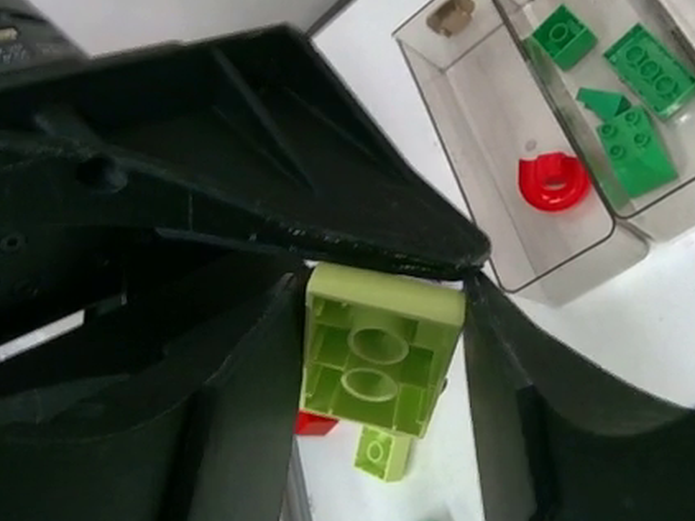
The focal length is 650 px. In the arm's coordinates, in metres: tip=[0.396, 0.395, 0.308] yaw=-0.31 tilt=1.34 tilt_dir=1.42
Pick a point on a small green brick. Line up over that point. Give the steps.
Small green brick: pixel (639, 160)
Going straight down, the gripper lands at: (384, 285)
Error right in the picture ≈ 0.004 m
Error up in the picture ≈ 0.136 m
Picture right, in the arm's axes = (cos(yaw), sin(yaw)) = (cos(-0.31), sin(-0.31)) = (0.952, -0.305)
Picture up, in the arm's axes = (-sin(yaw), cos(yaw)) = (0.305, 0.952)
Move = error right * picture right + error up * picture up = 0.004 * (0.952, -0.305) + 0.136 * (0.305, 0.952) = (0.045, 0.128) m
New position = tip + move = (0.396, 0.395) + (0.045, 0.128) = (0.441, 0.523) m
Distance to move = sqrt(0.045^2 + 0.128^2) = 0.136 m
Lined up before moving (within 0.02 m)? 0.136 >= 0.02, so no
